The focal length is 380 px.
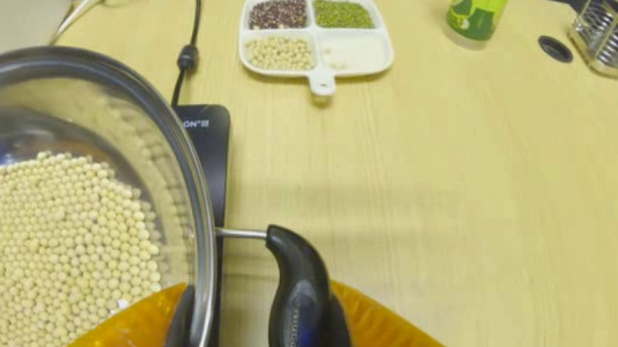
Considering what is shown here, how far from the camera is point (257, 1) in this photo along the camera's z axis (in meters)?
0.402

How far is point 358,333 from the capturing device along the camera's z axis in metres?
0.106

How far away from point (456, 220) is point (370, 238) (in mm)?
74

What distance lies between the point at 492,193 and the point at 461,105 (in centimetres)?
10.8

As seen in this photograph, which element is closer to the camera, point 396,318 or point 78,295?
point 396,318

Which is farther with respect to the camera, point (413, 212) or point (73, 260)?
point (413, 212)

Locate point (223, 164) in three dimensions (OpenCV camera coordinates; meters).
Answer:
(-0.063, -0.007, 0.270)

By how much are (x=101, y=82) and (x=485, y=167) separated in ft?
1.010

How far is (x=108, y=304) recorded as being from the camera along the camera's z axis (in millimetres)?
161

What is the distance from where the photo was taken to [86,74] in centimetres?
16.0

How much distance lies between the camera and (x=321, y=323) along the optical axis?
0.118 metres

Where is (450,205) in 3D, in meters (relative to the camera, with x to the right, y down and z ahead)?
(0.118, 0.031, 0.291)

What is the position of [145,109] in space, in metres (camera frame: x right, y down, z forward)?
(-0.073, -0.032, 0.153)

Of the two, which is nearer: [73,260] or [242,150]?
[73,260]

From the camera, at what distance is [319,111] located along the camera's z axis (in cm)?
33.8

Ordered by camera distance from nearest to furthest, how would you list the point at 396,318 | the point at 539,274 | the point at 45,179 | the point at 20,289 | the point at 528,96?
the point at 396,318
the point at 20,289
the point at 45,179
the point at 539,274
the point at 528,96

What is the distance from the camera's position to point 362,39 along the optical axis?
1.211 feet

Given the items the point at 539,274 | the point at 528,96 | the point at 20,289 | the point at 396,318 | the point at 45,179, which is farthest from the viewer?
the point at 528,96

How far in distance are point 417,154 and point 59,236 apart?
282mm

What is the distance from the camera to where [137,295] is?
0.543 ft

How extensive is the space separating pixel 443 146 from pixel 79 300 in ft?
1.014

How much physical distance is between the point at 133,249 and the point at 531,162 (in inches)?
13.43

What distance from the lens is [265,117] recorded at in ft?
1.089
